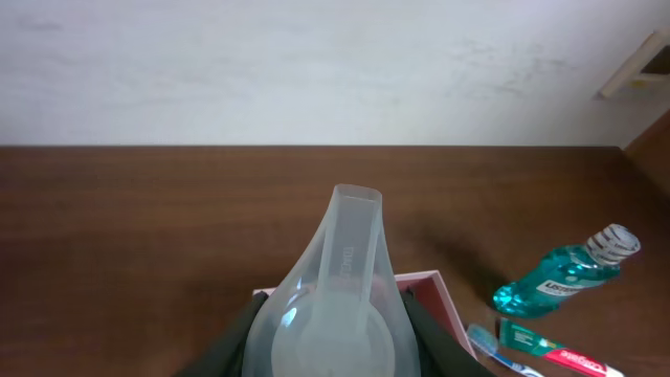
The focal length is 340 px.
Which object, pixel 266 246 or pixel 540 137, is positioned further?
pixel 540 137

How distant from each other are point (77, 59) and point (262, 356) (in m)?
0.47

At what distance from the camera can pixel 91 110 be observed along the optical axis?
0.44 meters

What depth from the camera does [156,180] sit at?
468 mm

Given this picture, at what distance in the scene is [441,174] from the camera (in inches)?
23.93

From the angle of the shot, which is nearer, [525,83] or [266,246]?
[266,246]

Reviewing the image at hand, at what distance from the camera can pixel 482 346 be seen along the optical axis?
404mm

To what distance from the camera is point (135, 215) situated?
1.400 feet

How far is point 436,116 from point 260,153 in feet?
1.02

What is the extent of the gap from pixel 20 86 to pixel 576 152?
3.243 feet

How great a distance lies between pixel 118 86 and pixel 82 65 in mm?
42

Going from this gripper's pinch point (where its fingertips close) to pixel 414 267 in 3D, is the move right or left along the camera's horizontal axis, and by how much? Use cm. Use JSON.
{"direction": "right", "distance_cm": 10.8}

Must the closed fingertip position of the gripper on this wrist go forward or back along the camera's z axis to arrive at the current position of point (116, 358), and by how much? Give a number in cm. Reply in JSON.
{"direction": "forward", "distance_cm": 22.8}

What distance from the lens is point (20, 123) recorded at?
1.424ft

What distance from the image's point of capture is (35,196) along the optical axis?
1.361 ft

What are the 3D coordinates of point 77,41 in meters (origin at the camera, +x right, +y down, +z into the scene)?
(-0.289, -0.166, 0.377)

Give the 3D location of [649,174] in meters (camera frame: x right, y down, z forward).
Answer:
(0.721, -0.034, 0.772)

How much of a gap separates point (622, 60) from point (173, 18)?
0.73 metres

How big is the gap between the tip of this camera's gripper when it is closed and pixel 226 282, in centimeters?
33.5

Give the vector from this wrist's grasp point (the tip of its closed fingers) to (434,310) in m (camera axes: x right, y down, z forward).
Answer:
(0.104, 0.092, 0.257)

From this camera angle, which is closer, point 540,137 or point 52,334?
point 52,334

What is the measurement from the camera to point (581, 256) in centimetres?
35.6

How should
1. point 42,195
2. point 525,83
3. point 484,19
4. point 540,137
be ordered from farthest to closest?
point 540,137
point 525,83
point 484,19
point 42,195

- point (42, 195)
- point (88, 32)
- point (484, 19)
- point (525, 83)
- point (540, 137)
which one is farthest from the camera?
point (540, 137)

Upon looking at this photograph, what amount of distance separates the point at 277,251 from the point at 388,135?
29.7cm

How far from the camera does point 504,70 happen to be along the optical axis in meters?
0.55

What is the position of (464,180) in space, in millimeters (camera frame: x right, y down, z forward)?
(231, -16, 611)
